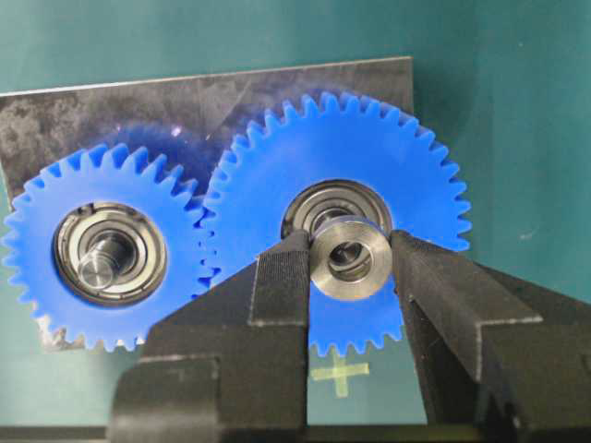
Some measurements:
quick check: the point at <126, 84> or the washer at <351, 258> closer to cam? The washer at <351, 258>.
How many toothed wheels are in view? Two gears
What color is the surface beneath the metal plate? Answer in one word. Green
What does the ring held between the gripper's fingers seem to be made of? It seems to be made of shiny, silvery metal.
